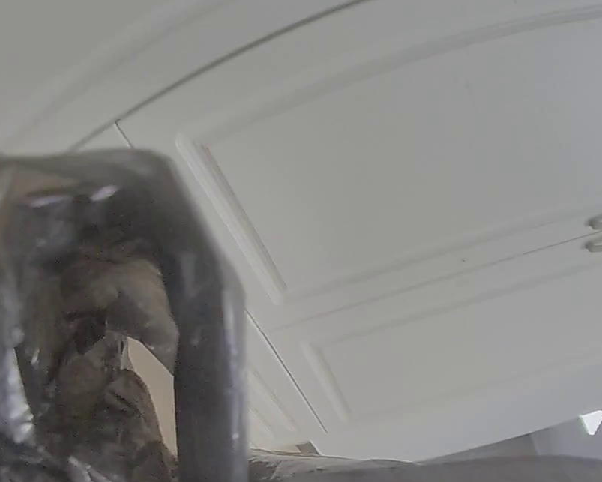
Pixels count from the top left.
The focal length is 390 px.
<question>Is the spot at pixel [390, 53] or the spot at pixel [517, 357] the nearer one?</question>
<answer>The spot at pixel [390, 53].</answer>
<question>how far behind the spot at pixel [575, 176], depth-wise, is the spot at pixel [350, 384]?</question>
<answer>0.235 m.</answer>
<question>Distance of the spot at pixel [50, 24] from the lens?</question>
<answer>0.349 m.</answer>
